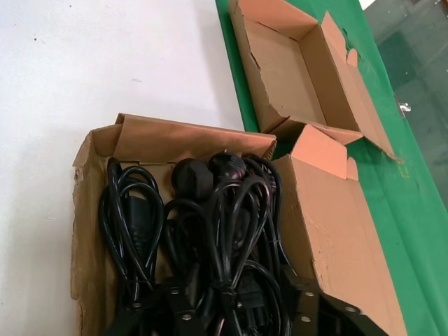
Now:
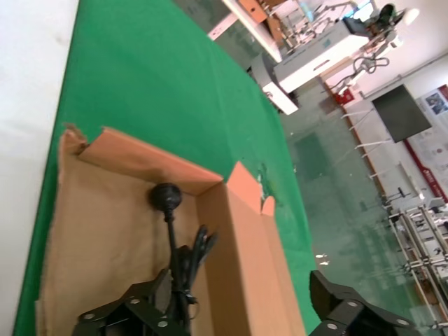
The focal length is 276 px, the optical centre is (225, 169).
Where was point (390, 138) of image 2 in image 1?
out of view
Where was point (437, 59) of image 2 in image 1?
out of view
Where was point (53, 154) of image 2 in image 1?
[220, 8]
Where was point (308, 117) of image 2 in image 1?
[390, 10]
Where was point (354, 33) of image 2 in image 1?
out of view
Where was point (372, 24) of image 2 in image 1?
out of view
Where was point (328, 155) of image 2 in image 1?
[418, 54]
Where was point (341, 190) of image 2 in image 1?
[435, 91]
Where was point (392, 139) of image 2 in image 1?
out of view
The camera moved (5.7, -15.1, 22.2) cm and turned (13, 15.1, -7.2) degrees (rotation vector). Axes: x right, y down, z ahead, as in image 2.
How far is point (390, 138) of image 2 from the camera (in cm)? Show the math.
Same point in image 1: out of view, so can't triangulate
Estimated depth ≈ 641.2 cm
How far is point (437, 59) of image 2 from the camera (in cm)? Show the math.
Same point in image 1: out of view, so can't triangulate
Estimated depth ≈ 617.5 cm
